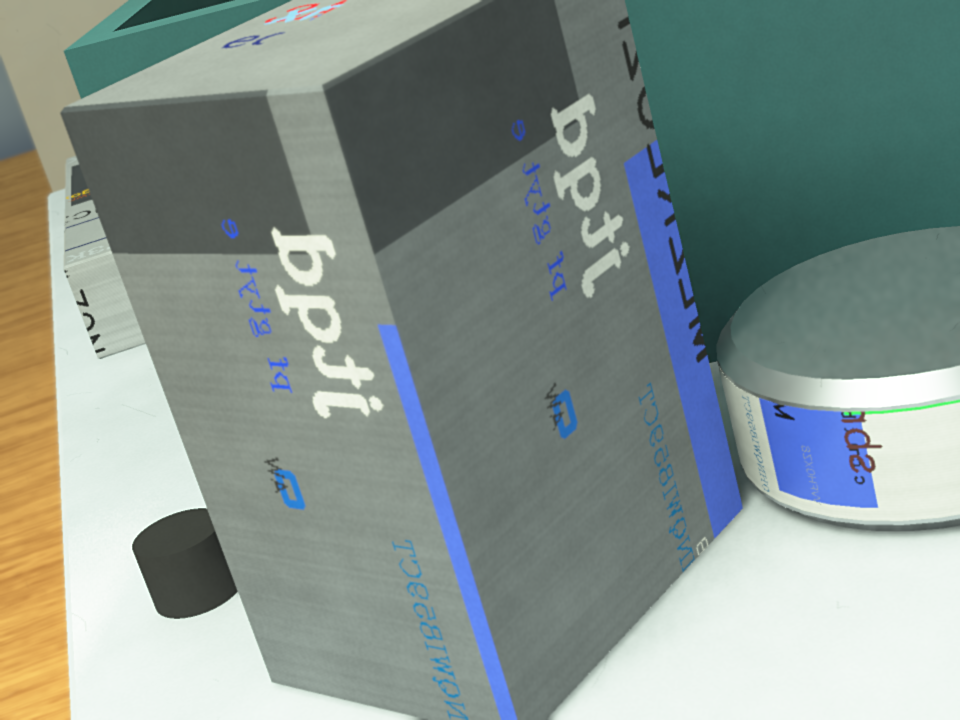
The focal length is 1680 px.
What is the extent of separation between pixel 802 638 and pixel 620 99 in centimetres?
10.9

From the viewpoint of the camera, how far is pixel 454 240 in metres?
0.288

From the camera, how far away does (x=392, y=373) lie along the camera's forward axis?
0.284 meters

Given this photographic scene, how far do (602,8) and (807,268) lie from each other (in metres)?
0.100

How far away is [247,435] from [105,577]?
122mm

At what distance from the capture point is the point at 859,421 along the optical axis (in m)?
0.331

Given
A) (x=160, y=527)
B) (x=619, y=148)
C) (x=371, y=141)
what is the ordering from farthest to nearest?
(x=160, y=527)
(x=619, y=148)
(x=371, y=141)

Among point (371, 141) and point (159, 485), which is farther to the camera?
point (159, 485)

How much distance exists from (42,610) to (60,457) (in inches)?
68.80

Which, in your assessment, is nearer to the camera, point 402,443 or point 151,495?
point 402,443

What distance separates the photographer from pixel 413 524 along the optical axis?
299mm

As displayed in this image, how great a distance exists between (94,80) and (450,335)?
0.177 meters

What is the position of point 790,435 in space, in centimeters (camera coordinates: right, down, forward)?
(6.3, 1.5, 34.3)

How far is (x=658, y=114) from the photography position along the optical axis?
416mm

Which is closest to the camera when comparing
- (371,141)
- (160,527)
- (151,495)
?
(371,141)

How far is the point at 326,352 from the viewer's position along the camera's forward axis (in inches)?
11.47

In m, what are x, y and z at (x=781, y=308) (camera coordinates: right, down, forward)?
(0.067, -0.011, 0.373)

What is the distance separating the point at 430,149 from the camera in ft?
0.926

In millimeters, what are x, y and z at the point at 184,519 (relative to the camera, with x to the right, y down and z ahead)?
(-70, 38, 398)

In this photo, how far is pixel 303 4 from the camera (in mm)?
339

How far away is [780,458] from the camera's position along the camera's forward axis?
1.146 ft

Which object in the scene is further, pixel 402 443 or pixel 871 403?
pixel 871 403

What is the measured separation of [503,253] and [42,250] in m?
3.689
